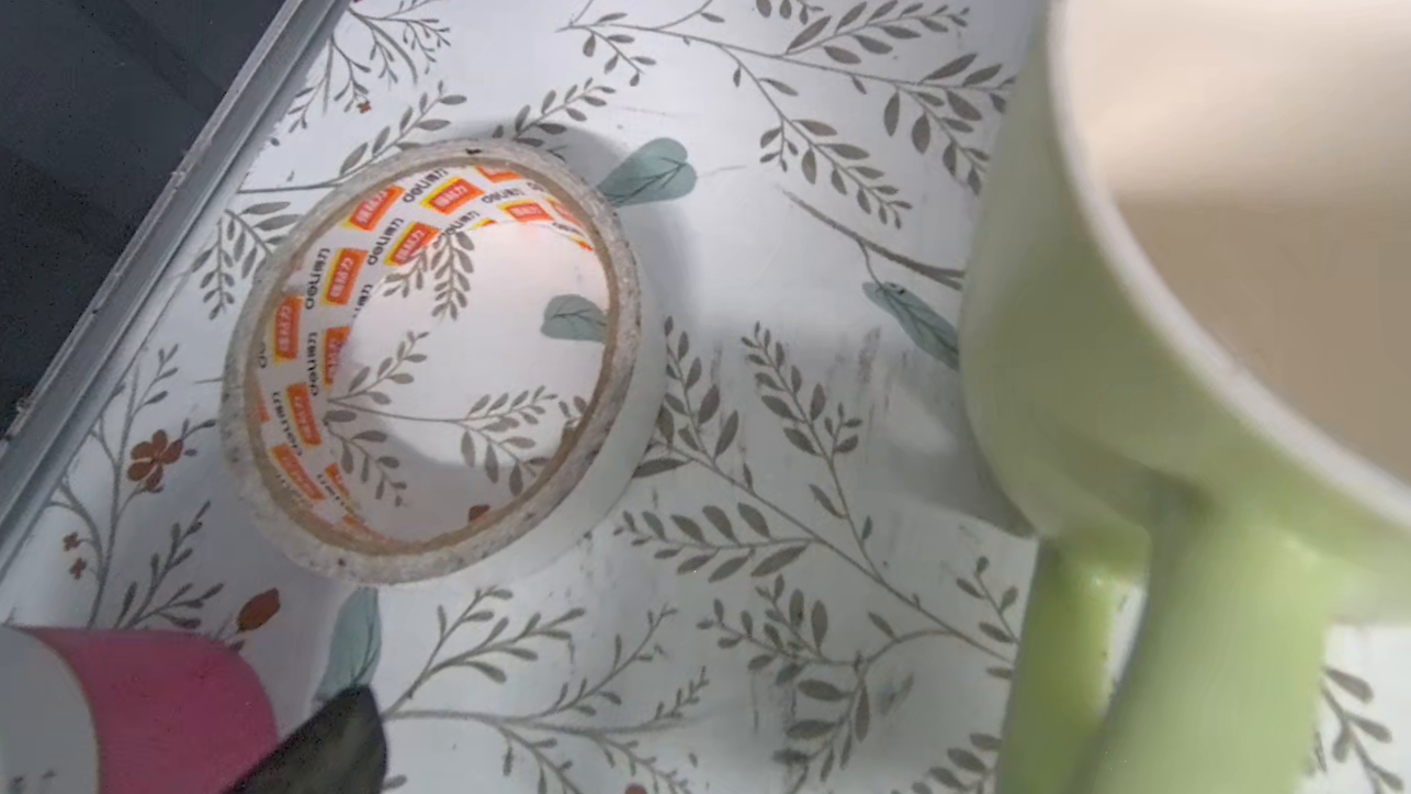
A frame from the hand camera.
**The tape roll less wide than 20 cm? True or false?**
true

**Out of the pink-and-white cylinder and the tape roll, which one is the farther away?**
The tape roll lies farther out.

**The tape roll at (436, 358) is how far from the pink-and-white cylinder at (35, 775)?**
Approximately 9 cm.

